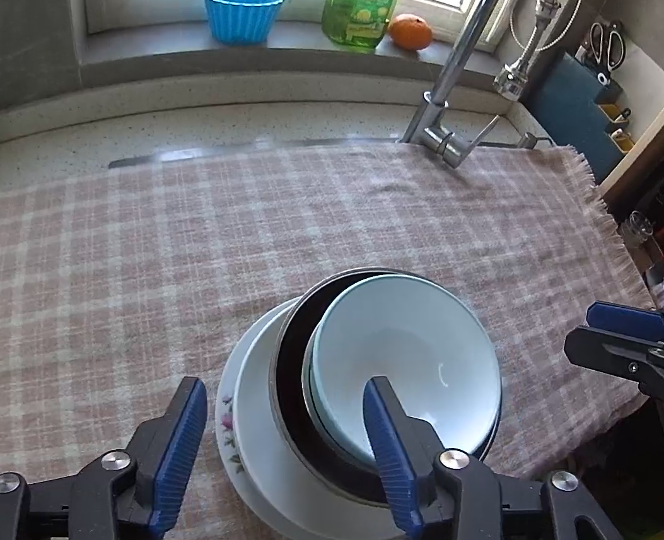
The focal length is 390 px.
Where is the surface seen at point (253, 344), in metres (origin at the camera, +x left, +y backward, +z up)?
(0.051, -0.247, -0.048)

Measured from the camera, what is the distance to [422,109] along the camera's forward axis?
0.472m

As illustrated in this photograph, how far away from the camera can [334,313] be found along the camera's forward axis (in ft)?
0.648

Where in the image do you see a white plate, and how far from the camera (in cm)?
(268, 472), 20.6 cm

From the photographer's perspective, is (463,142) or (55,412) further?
(463,142)

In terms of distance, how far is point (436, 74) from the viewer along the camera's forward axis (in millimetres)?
600

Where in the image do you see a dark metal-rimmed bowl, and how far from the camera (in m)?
[293,364], 0.194 m

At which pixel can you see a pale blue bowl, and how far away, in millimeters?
[413, 352], 221 millimeters

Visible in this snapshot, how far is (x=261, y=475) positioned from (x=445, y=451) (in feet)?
0.534

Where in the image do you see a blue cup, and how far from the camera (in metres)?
(243,11), 0.407 metres

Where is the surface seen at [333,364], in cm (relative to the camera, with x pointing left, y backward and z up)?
(-0.1, -18.6, -4.6)

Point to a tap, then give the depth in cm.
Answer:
(454,57), 40.2 cm

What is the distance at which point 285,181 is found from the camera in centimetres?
40.6

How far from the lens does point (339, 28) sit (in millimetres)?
499

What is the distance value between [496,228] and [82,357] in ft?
1.566

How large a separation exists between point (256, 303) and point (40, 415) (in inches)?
8.06

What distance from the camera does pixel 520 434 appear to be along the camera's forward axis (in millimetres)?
328

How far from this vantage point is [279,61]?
0.491 m

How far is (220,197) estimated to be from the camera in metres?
0.373

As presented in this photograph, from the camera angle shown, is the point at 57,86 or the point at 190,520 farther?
the point at 57,86

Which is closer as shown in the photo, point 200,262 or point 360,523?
point 360,523

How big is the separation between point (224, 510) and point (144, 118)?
1.564 ft

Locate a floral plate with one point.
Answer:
[230, 428]
